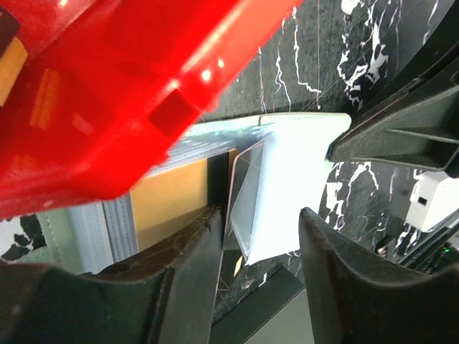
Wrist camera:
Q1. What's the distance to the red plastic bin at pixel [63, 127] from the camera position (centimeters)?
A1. 5.9cm

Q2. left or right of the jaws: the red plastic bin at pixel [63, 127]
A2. left

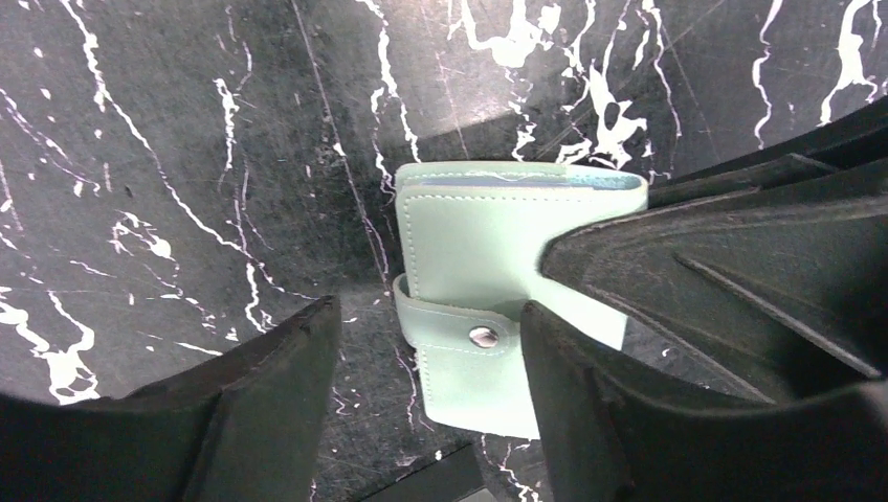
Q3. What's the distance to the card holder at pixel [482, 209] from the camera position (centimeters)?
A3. 13.4cm

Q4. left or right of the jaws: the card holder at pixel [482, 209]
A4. right

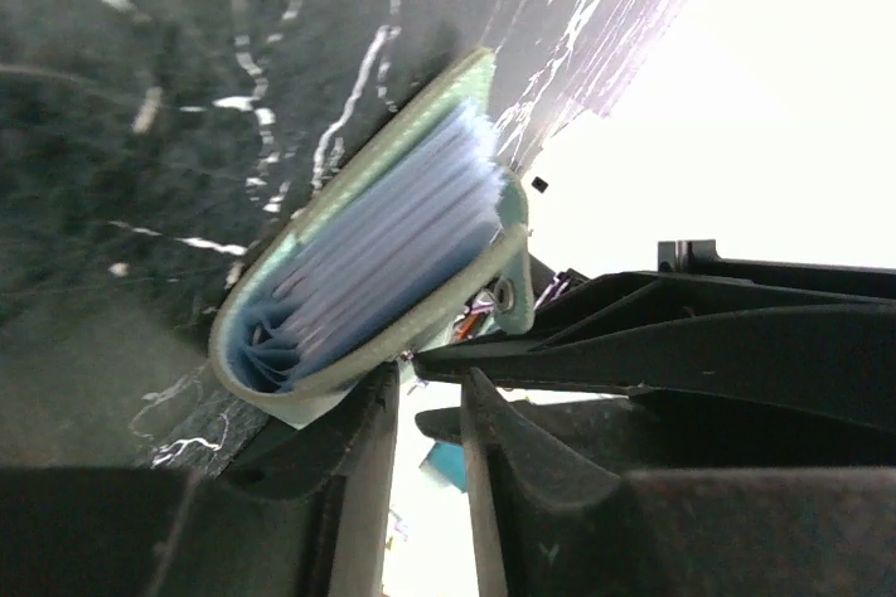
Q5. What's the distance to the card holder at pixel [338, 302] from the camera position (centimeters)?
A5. 10.6cm

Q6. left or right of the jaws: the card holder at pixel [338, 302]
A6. left

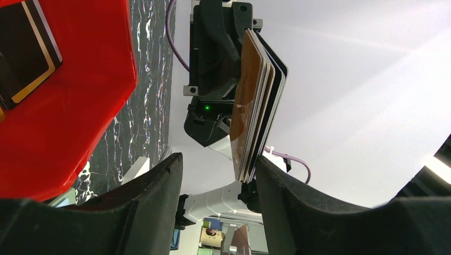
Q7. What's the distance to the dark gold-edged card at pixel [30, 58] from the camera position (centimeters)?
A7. 19.3cm

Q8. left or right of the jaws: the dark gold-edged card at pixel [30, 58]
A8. left

